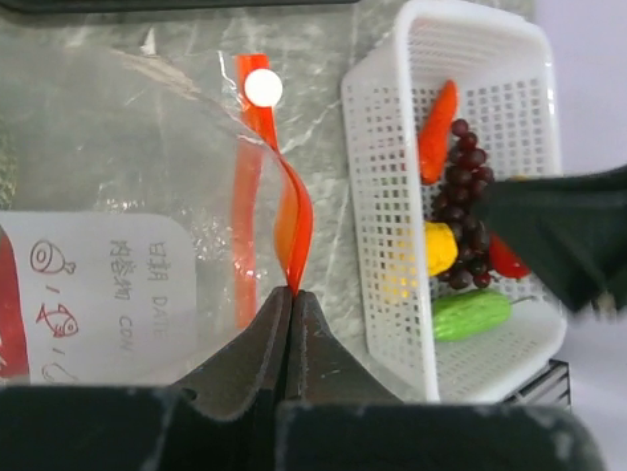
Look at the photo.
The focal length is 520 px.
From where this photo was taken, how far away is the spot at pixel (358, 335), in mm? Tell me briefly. The spot at pixel (358, 335) sits 507 mm from the camera.
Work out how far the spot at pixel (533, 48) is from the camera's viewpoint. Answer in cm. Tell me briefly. The spot at pixel (533, 48) sits 53.3 cm from the camera.
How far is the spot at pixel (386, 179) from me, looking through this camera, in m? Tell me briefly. In this image, the depth of the spot at pixel (386, 179) is roughly 0.435 m.
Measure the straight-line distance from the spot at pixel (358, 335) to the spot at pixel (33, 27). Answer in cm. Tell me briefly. The spot at pixel (358, 335) and the spot at pixel (33, 27) are 36.5 cm apart.
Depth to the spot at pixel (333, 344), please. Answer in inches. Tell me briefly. The camera is separated from the spot at pixel (333, 344) by 4.0 in.
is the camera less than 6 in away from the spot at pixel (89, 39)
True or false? false
